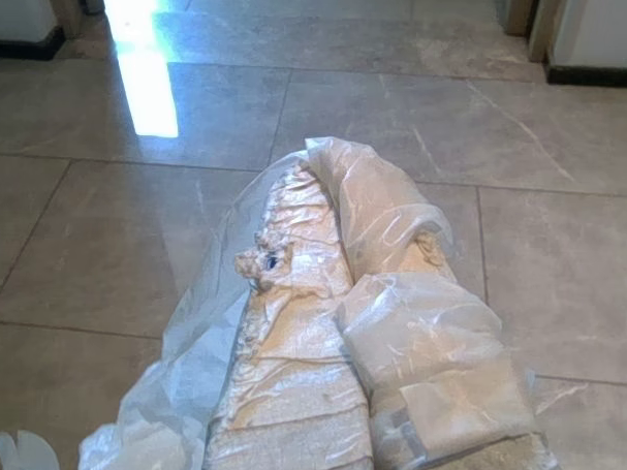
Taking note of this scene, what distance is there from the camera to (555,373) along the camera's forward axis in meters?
1.023

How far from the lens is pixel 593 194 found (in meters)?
1.287

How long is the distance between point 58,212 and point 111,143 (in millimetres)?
217

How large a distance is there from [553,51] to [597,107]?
0.163 metres

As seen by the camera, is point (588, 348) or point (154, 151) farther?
point (154, 151)

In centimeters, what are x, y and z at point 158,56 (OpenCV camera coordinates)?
(-38.9, -44.4, 163.7)

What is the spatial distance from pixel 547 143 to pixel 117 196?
88.0cm

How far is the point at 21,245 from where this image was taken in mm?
1200

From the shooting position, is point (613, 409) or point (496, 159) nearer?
point (613, 409)

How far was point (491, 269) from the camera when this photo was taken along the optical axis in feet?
3.809

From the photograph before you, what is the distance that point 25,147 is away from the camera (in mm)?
1394

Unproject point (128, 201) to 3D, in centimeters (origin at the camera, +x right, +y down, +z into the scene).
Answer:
(-36.0, -6.3, 127.7)

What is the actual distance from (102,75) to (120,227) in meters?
0.525

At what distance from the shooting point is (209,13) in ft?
5.827

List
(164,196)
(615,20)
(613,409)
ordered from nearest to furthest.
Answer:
(613,409) → (164,196) → (615,20)

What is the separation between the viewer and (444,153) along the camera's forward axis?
1.371 m

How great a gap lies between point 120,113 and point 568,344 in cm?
102.7

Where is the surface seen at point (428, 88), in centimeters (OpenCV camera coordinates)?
(25.7, -33.4, 152.9)

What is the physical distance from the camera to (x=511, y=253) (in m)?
1.187

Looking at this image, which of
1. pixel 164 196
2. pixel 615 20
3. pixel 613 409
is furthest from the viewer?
pixel 615 20

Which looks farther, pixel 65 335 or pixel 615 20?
pixel 615 20

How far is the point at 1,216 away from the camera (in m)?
1.251

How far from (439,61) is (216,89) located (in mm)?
539
